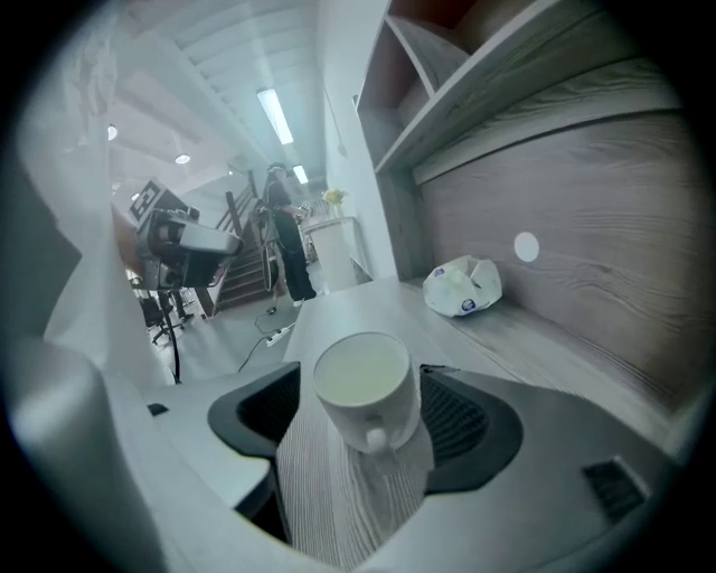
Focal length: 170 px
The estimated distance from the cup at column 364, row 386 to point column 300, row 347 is 25.9cm.
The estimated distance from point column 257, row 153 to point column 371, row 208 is 326.2cm.
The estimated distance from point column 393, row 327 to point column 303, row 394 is 19.8cm.
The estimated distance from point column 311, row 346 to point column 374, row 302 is 19.7cm.
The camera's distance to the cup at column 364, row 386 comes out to 10.9cm.
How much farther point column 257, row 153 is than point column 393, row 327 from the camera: 225.1cm.
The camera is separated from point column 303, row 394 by 21.4cm.
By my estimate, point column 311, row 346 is 32.6cm from the camera.
